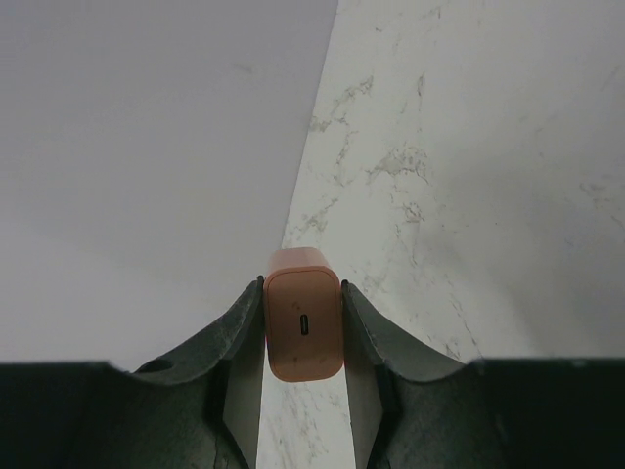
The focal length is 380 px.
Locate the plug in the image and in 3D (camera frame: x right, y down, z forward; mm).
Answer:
(302, 326), at (-3, 31, 130)

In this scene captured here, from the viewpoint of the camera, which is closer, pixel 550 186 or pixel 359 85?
pixel 550 186

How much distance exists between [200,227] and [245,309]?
0.372 meters

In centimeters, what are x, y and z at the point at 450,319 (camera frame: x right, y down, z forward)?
(6.5, 4.0, 18.0)

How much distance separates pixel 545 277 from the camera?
0.442ft

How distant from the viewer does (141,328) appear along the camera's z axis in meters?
0.528

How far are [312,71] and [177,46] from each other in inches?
5.20

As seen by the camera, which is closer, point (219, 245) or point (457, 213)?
point (457, 213)

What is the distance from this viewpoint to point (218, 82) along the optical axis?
1.240 ft

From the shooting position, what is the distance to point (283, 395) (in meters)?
0.436

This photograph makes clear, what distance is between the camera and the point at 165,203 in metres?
0.436

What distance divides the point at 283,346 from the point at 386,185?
14.9cm

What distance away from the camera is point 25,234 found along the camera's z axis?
415mm

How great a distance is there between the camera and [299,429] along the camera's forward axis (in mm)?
374

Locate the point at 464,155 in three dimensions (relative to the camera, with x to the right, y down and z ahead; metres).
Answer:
(0.072, -0.037, 0.180)

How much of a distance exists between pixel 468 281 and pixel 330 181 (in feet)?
0.652

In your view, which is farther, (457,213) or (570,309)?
(457,213)

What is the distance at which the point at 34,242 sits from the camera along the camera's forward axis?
16.64 inches
